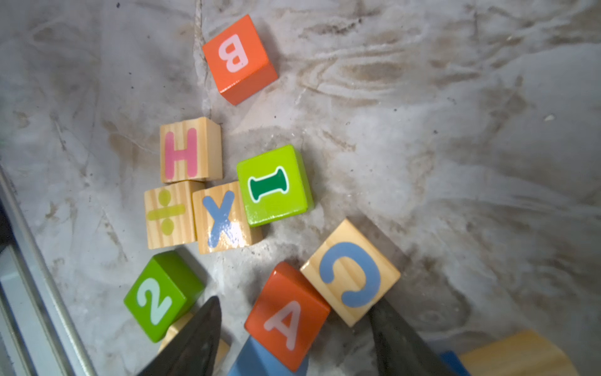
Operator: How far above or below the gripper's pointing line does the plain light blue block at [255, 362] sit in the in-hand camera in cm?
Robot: 2.0 centimeters down.
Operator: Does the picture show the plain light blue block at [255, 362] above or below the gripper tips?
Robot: Below.
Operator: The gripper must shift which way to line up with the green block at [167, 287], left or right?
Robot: Left.
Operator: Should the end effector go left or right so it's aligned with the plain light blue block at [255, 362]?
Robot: Left.
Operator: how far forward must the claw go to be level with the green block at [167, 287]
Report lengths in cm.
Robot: 1.1 centimeters.
